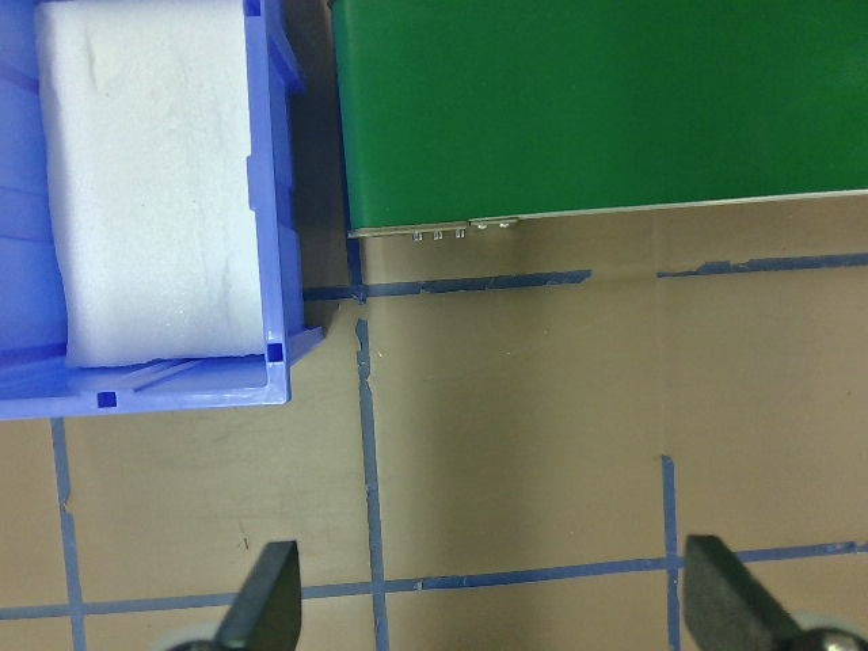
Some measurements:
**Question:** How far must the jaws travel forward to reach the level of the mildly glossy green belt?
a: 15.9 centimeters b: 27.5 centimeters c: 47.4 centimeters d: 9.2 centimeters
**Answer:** b

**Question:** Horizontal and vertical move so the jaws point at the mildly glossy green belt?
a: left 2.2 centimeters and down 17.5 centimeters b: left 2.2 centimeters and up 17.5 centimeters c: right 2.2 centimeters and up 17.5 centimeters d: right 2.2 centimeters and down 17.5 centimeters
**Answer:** c

